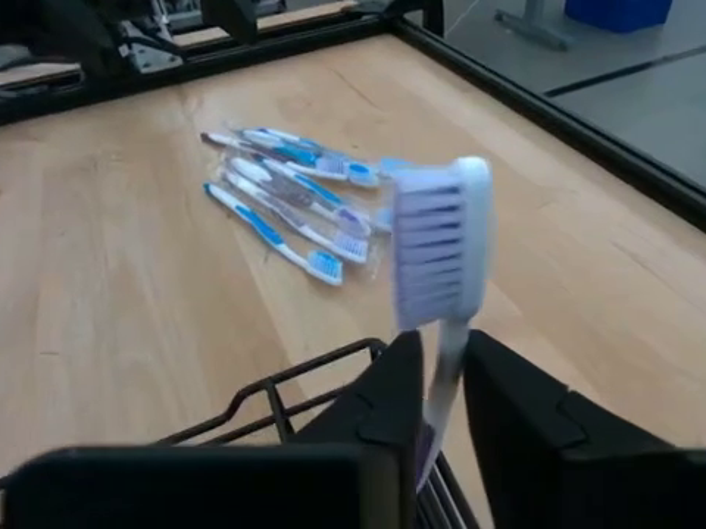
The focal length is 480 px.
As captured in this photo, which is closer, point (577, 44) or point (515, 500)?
point (515, 500)

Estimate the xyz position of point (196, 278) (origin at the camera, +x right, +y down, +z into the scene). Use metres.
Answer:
(-0.110, 0.010, 0.346)

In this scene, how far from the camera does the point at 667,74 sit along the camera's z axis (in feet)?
7.642

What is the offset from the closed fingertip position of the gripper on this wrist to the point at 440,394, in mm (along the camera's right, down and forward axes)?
(0, 11, 0)

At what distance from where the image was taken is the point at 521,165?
1.317 ft

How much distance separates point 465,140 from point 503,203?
0.104 m

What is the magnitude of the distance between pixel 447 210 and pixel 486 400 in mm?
35

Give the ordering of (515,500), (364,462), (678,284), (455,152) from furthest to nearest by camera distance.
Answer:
1. (455,152)
2. (678,284)
3. (515,500)
4. (364,462)

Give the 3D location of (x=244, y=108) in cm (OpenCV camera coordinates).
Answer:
(-11.8, -17.4, 53.8)

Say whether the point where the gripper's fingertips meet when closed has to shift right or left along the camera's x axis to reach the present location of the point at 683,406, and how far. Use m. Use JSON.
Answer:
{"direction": "right", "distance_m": 0.150}

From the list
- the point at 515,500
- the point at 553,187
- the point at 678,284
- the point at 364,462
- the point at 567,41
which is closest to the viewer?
the point at 364,462

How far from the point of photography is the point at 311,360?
272 mm

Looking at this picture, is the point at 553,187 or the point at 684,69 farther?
the point at 684,69

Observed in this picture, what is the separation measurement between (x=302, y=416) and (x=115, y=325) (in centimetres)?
15.0

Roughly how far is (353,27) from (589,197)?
17.29 inches

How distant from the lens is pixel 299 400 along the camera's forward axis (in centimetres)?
26.2

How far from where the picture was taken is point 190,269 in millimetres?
354

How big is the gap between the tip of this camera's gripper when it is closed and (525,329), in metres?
0.189

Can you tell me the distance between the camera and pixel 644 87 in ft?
7.388

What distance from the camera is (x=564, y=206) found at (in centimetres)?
35.4

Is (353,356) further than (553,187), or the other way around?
(553,187)

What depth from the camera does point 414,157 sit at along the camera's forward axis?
0.427 m

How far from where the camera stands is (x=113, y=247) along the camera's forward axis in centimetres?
38.3

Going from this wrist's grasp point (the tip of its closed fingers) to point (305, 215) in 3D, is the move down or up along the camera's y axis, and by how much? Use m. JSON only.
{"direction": "up", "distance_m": 0.057}

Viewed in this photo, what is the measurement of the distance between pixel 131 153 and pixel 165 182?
78 mm

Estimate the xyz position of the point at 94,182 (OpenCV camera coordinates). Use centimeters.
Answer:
(-23.6, -7.5, 45.7)

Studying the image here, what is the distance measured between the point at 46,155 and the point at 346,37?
0.391 metres
